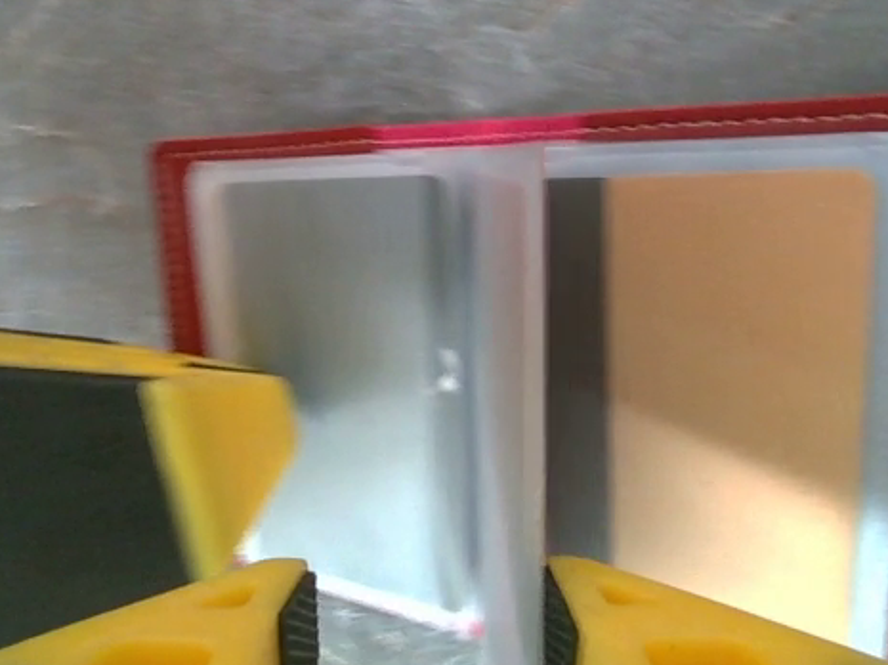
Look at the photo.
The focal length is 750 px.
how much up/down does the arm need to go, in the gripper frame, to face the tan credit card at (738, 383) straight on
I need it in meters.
Up: 0.012 m.
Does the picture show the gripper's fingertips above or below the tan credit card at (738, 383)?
Below.
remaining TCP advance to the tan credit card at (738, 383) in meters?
0.029 m.
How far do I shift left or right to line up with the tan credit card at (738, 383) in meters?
Right: 0.048 m.
